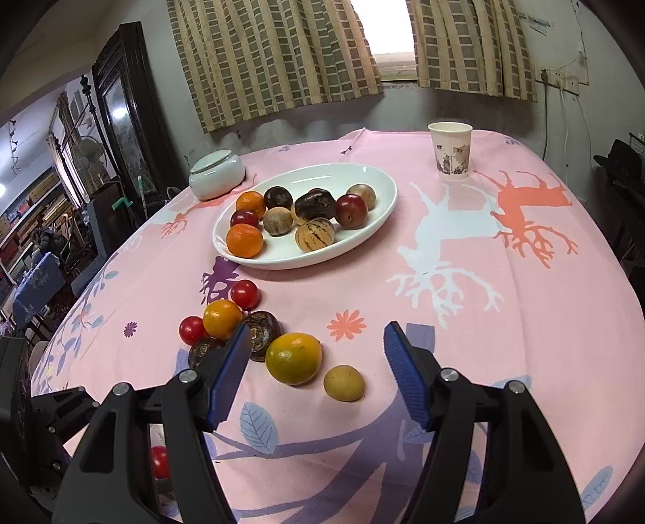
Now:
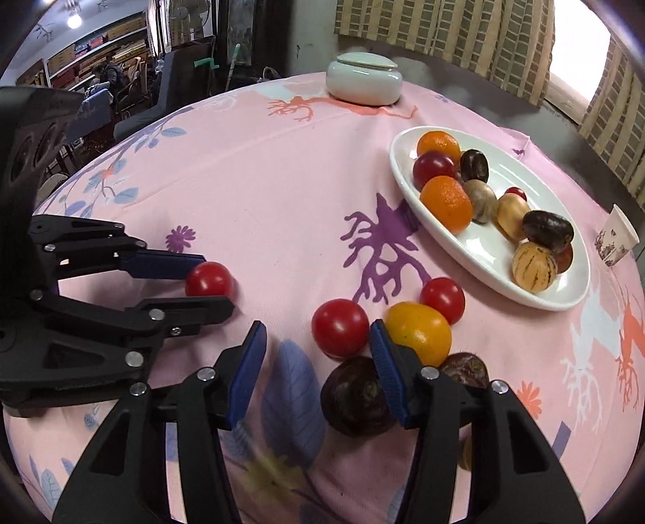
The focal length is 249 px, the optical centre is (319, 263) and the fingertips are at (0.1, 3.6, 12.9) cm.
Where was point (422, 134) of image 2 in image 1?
[237, 201]
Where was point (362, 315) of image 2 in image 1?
[199, 320]
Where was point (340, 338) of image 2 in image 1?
[189, 334]
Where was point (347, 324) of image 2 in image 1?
[191, 326]
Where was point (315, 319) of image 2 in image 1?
[181, 331]
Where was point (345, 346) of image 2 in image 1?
[192, 336]
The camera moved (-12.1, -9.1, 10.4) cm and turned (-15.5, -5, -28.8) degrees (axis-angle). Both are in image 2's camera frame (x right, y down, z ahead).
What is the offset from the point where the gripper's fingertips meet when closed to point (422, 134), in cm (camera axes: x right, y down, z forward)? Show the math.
Same point in image 1: (237, 201)
Lens distortion: too large to triangulate
Depth: about 24.3 cm
Right of the camera: about 11.9 cm
Down from the camera: about -15.0 cm
From the fingertips = (right, down, depth) - fingertips = (11.9, -15.0, 24.3) - (0.1, 3.6, 12.9) = (11.8, -18.6, 11.4) cm
Between the fingers? no
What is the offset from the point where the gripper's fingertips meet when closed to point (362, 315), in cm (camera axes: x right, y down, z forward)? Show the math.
Same point in image 1: (199, 320)
Lens distortion: too large to triangulate
Depth: about 12.4 cm
Right of the camera = (x - centre x) * depth / focal length = (362 - 319) * 12.4 / 249 = 2.1 cm
Down from the camera = (y - centre y) * depth / focal length = (315 - 263) * 12.4 / 249 = 2.6 cm
From the fingertips = (right, down, depth) - fingertips = (2.1, 2.6, 12.4) - (0.1, 3.6, 12.9) = (2.0, -1.0, -0.5) cm
Between the fingers? maybe
